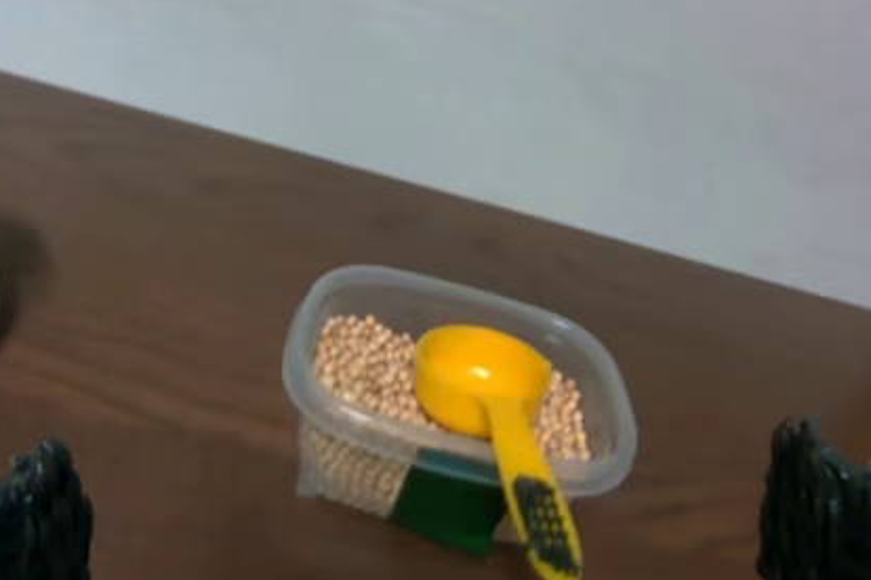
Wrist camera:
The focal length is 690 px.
left or right the yellow measuring spoon located at (x=484, y=375) - right
fingertips to the yellow measuring spoon located at (x=484, y=375) along approach axis - 204 mm
